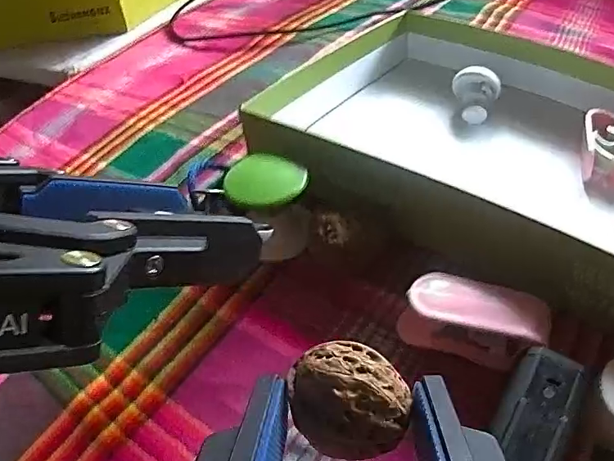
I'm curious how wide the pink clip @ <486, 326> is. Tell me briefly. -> roughly 2.5 cm
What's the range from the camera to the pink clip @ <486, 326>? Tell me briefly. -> That's 14.5 cm.
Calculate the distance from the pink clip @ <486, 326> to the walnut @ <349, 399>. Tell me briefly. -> 5.5 cm
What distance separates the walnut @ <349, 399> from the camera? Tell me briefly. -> Estimated at 11.0 cm.
